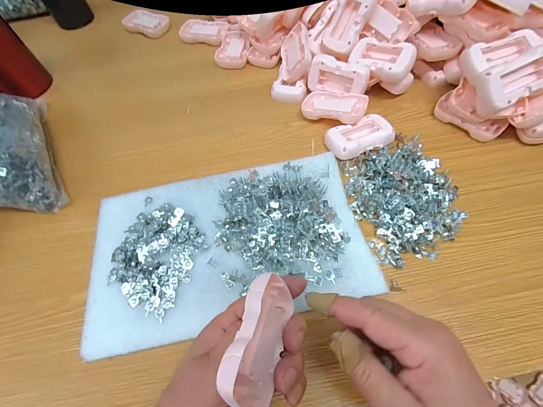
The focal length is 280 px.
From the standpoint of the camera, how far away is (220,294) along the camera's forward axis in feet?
0.96

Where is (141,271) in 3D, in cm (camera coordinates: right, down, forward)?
(-14.1, 7.4, 30.5)

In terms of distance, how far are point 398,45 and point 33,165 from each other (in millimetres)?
506

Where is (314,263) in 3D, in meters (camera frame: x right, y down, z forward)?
(0.046, 0.064, 0.301)

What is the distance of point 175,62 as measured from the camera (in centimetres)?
51.5

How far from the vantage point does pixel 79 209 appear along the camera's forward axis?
1.201ft

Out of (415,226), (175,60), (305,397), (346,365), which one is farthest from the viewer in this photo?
(175,60)

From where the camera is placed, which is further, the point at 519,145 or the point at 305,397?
the point at 519,145

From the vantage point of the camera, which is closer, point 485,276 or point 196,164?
point 485,276

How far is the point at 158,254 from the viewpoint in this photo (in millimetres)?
317

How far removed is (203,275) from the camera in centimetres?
30.4

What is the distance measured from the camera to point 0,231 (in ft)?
1.19

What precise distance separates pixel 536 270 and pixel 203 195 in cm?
38.1

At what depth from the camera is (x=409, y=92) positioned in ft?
1.44

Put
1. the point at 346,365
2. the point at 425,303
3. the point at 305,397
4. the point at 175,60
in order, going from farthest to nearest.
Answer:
the point at 175,60 > the point at 425,303 > the point at 305,397 > the point at 346,365

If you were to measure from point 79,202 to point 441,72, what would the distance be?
55.6 cm

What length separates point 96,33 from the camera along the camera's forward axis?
0.59 m

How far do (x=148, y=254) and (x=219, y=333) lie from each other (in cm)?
15.0

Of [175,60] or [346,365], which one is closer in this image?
[346,365]

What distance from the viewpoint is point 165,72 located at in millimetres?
501

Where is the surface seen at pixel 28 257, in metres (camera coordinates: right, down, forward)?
(-0.294, 0.066, 0.340)

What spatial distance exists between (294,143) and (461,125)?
23.3 cm

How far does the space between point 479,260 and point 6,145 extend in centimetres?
56.6
